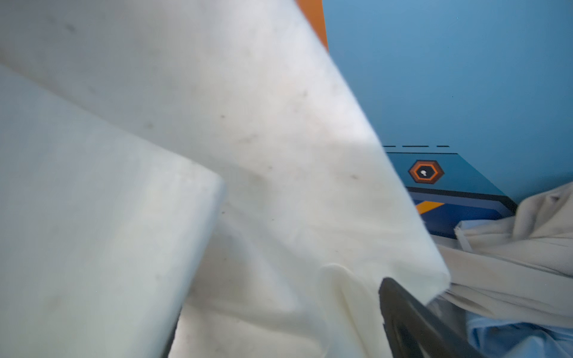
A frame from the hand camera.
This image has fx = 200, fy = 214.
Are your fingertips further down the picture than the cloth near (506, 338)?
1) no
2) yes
1

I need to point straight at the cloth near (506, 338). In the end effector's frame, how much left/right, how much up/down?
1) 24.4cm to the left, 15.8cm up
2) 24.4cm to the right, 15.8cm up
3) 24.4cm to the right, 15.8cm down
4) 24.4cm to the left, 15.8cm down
3

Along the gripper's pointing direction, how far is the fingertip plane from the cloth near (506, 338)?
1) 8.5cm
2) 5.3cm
2

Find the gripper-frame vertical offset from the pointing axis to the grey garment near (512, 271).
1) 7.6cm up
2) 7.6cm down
2

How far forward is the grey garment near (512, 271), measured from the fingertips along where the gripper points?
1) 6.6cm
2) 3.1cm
1

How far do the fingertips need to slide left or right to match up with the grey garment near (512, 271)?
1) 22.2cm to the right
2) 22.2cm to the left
1

